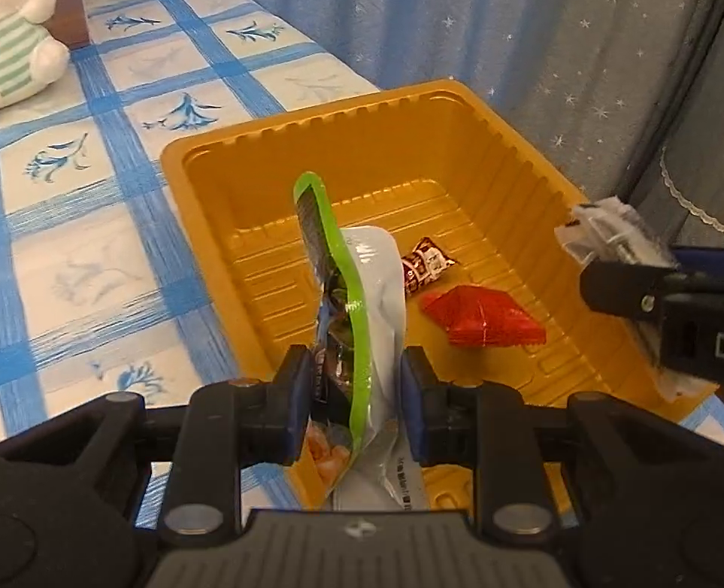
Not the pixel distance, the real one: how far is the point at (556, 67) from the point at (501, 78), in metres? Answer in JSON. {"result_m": 0.148}
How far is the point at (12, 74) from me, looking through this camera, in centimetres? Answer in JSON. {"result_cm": 38.7}
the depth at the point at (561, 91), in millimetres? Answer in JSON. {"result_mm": 1107}
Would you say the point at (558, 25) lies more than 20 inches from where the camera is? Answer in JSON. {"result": true}
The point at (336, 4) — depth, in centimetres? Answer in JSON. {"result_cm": 75.8}
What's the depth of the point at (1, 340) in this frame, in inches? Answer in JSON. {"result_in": 11.3}
